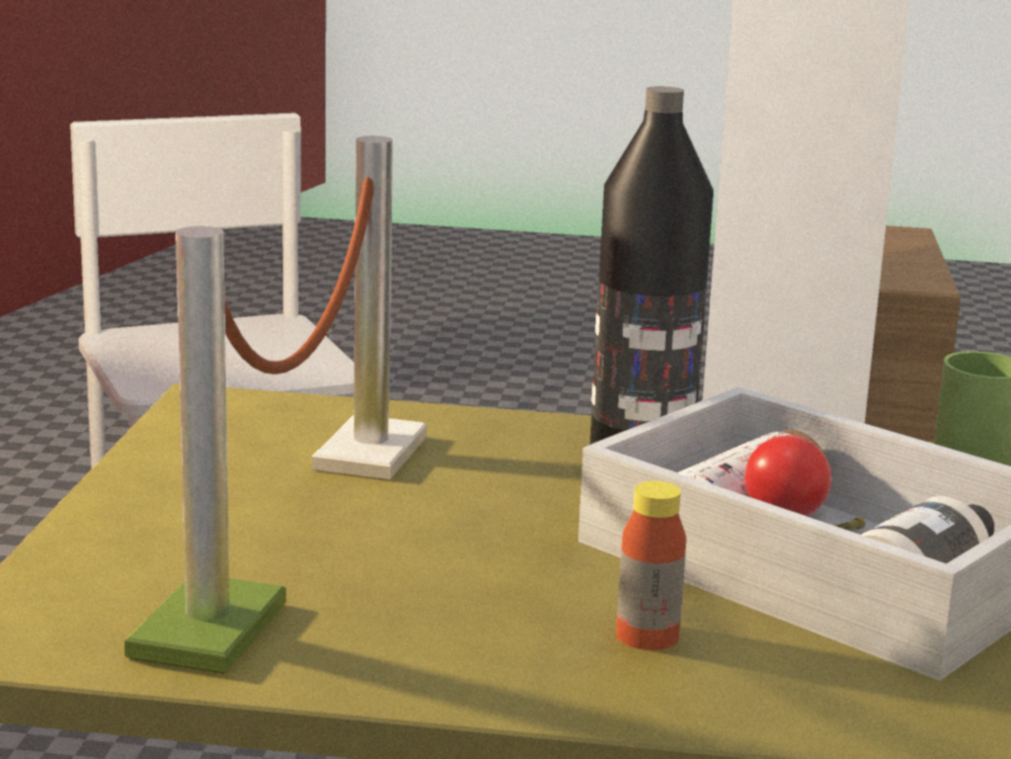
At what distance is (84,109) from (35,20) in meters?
0.348

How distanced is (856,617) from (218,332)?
1.494 ft

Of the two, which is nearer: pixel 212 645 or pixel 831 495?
pixel 212 645

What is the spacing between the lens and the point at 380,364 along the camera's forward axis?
4.668 ft

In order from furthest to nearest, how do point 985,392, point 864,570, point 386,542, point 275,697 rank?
point 985,392 → point 386,542 → point 864,570 → point 275,697

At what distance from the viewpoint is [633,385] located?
1.409 meters

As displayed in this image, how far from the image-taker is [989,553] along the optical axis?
3.726ft

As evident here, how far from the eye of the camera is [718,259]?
273.3cm

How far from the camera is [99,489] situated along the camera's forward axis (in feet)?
4.498

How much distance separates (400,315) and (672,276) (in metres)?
3.641

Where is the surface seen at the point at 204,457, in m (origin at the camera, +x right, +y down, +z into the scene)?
(-0.188, 0.049, 1.098)

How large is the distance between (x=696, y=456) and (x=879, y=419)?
1841 mm

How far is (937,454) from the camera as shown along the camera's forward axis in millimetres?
1306

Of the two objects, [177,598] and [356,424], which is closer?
[177,598]

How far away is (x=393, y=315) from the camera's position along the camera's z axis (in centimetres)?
499.1

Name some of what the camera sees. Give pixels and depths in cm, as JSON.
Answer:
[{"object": "bottle", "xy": [652, 569], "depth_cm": 113.1}]

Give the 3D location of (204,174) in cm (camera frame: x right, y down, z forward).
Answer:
(-55.6, -37.9, 323.7)

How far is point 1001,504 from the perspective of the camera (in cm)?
128.0
